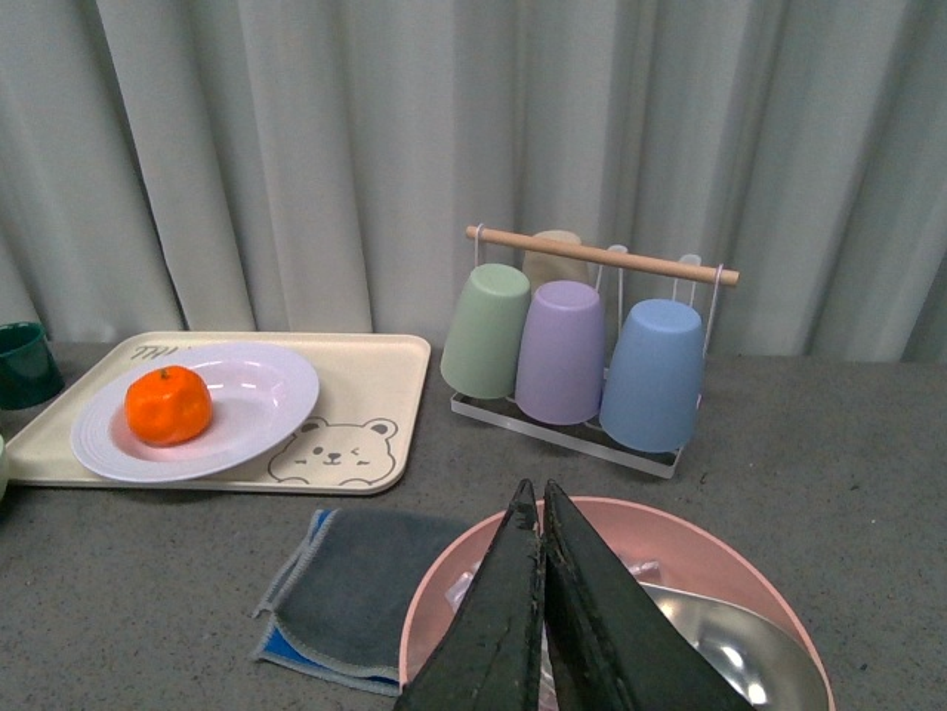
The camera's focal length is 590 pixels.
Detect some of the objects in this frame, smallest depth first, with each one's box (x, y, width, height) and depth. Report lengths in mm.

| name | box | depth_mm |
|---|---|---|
| silver metal spoon | [641, 584, 189, 127] | 271 |
| pink bowl | [400, 496, 436, 215] | 342 |
| dark gray cloth | [253, 510, 215, 185] | 400 |
| blue cup | [599, 299, 105, 154] | 445 |
| purple cup | [515, 280, 90, 145] | 485 |
| green cup | [441, 264, 90, 134] | 516 |
| orange persimmon | [124, 366, 89, 80] | 535 |
| cup drying rack | [451, 224, 289, 254] | 548 |
| beige bear tray | [7, 332, 424, 163] | 574 |
| beige cup | [522, 230, 68, 63] | 580 |
| green cup | [0, 321, 65, 89] | 627 |
| white plate | [71, 342, 249, 141] | 639 |

